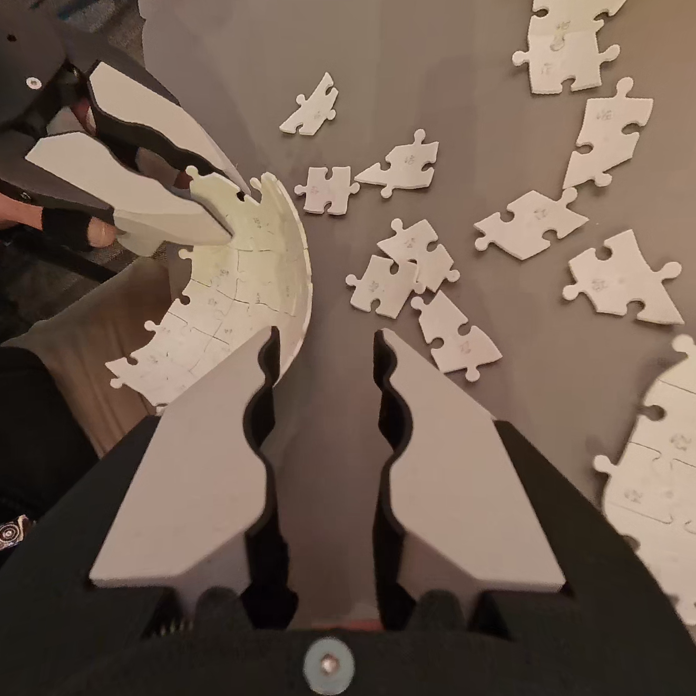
Input: quick q: the surface at 513,468 under 14 cm from the cam?
(a) Yes
(b) No
Output: (a)
Input: Which one is more in the foreground, the surface at 501,493 or the surface at 426,183?
(a) the surface at 426,183
(b) the surface at 501,493
Output: (b)
Input: distance camera the surface at 432,575
(a) 10.3 cm
(b) 6.6 cm
Output: (b)
Input: what is distance of the surface at 543,203 to the camera
(a) 34.6 cm
(b) 10.1 cm
(c) 5.4 cm
(d) 18.7 cm
Output: (d)
Input: How much farther than the surface at 631,462 is the surface at 108,433 from the camera?
(a) 33.8 cm
(b) 15.9 cm
(c) 23.2 cm
Output: (b)
